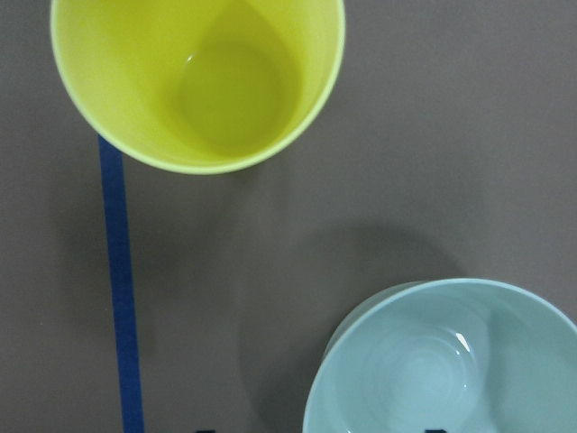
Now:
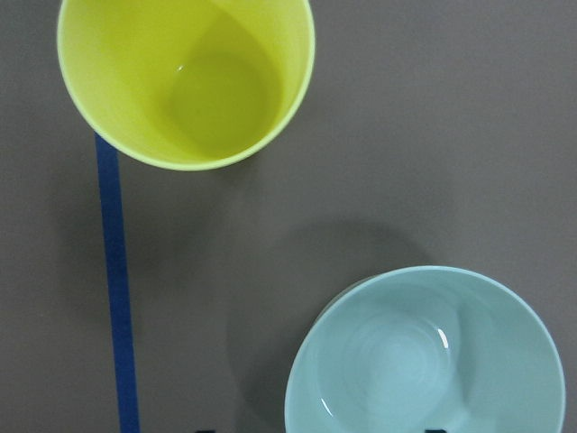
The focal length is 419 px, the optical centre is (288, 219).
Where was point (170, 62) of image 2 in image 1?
[179, 52]
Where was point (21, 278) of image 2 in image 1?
[19, 284]
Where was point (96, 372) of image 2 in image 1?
[99, 384]
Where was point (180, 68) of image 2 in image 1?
[190, 58]
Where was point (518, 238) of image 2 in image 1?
[554, 244]
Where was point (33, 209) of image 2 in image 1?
[32, 211]
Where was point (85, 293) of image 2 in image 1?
[87, 301]
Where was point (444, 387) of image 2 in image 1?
[471, 404]
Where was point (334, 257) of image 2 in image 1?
[354, 264]
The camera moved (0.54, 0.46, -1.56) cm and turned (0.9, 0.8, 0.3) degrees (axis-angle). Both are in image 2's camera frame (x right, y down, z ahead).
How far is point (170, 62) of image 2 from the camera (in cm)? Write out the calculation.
Match in image 1: (179, 52)
Lens distortion: small
With the camera's turn undone = (179, 52) rotated by (-0.9, -0.8, -0.3) degrees = (173, 60)
Shift in x = 173 - 170 = 3 px, too small to triangulate
Depth by eye ~ 19.5 cm
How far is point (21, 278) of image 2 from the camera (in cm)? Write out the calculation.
Match in image 1: (19, 284)
Lens distortion: small
With the camera's turn undone = (19, 284) rotated by (-0.9, -0.8, -0.3) degrees = (10, 293)
Shift in y = 293 - 278 = 15 px
Pixels from centre = 293 - 219 = 74 px
Depth = (focal length * move down - pixels from centre * move ahead) / shift = (419 * 0.46 - 74 * (-1.56)) / 15 = (192.74 - (-115.44)) / 15 = 308.18 / 15 = 20.5 cm
